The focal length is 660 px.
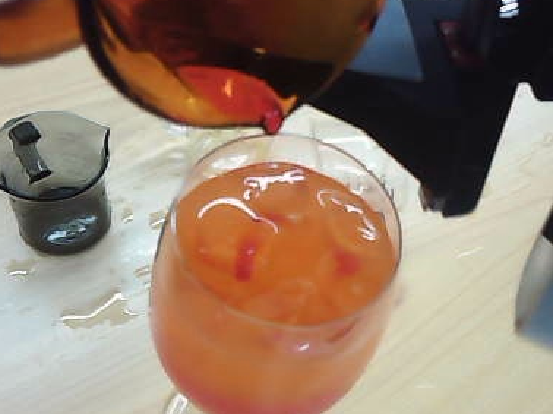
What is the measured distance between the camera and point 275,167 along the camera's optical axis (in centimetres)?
19.2

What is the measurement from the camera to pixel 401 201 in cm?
44.6

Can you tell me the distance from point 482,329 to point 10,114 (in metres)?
0.328

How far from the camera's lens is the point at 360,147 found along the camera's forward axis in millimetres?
468

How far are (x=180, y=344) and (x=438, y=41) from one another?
10.6cm

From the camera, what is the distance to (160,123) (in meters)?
0.455

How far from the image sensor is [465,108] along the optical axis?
0.532 feet

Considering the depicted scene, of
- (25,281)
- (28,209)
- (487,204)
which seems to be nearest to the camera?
(28,209)

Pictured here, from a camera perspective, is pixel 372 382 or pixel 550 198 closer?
pixel 372 382

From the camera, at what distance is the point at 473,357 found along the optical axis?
386 mm

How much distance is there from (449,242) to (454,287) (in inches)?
1.34

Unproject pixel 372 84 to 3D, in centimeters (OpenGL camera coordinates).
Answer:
(2.2, 2.8, -15.2)

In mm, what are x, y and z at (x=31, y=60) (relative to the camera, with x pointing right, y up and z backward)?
(-45, 27, -127)

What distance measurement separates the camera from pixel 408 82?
15.2 cm

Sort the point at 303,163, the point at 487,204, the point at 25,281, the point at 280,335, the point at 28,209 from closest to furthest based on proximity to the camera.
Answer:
the point at 280,335 → the point at 303,163 → the point at 28,209 → the point at 25,281 → the point at 487,204

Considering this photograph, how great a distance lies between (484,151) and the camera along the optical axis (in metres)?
0.177

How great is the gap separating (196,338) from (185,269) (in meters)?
0.020

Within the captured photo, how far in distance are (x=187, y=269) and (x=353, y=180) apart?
56 mm

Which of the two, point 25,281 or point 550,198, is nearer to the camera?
point 25,281

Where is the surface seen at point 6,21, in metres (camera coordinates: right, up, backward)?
(-0.047, 0.032, -0.121)

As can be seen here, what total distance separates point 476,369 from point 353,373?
0.219 metres

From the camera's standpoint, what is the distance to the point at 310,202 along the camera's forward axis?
0.605 ft
